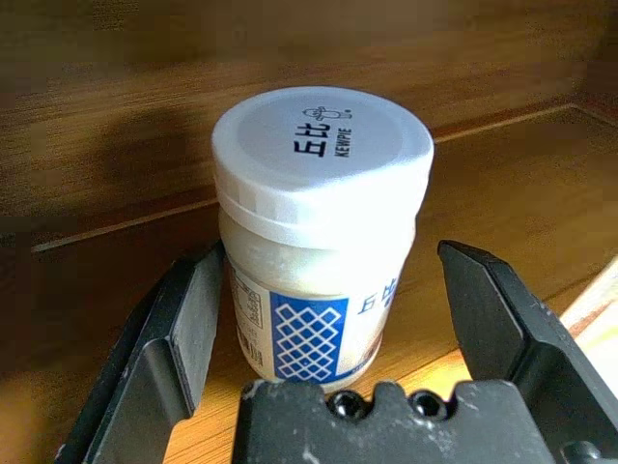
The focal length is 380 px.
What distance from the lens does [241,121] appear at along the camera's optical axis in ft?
0.316

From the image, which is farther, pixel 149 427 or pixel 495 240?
pixel 495 240

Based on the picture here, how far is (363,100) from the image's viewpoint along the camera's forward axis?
0.340ft

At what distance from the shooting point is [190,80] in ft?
0.597

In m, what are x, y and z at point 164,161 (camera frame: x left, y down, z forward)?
(0.077, -0.038, 0.201)

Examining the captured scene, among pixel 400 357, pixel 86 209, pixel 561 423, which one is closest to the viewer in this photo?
pixel 561 423

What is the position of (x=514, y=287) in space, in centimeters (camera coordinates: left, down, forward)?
(-4.5, 1.2, 8.3)

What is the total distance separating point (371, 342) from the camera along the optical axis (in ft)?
0.396

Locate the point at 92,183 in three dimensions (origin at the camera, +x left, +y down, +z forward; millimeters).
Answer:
(110, -26, 191)

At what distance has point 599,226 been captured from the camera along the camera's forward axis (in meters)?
0.209

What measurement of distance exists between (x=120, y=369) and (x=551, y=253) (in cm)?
20.4

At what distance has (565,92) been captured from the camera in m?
0.315

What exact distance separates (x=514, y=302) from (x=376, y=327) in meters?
0.047

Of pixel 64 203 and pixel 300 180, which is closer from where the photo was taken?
pixel 300 180

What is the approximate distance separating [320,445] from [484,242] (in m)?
0.175

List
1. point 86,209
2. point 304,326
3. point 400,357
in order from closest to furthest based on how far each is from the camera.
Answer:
point 304,326, point 400,357, point 86,209

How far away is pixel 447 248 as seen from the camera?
10.9cm

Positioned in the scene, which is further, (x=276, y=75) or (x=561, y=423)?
(x=276, y=75)

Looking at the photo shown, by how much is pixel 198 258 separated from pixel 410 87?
0.670 ft

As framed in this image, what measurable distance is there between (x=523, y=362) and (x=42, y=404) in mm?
156

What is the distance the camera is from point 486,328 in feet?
0.285

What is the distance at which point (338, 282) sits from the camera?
92 millimetres
